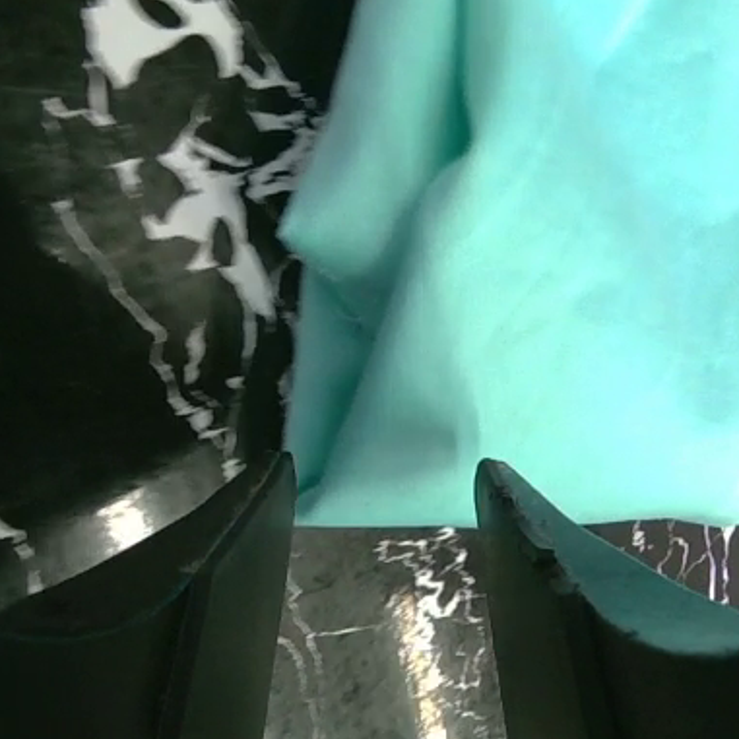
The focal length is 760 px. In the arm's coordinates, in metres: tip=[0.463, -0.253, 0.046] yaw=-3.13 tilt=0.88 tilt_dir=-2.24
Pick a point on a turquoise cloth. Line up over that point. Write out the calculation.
Turquoise cloth: pixel (606, 220)
Where the gripper would land: (363, 471)
Error right in the image: about 0.063 m
Error up in the image: about 0.050 m
Image right, in the arm's axes = (cos(yaw), sin(yaw)) = (cos(-3.13), sin(-3.13)) = (-1.000, -0.012)
Image up, in the arm's axes = (-sin(yaw), cos(yaw)) = (0.012, -1.000)
Move = error right * image right + error up * image up = 0.063 * (-1.000, -0.012) + 0.050 * (0.012, -1.000) = (-0.062, -0.051) m
Target = tip + move = (0.463, -0.253) + (-0.062, -0.051) = (0.401, -0.304) m
Distance to move = sqrt((-0.062)^2 + (-0.051)^2) = 0.080 m
Lined up before the move (within 0.02 m)? 0.080 >= 0.02, so no
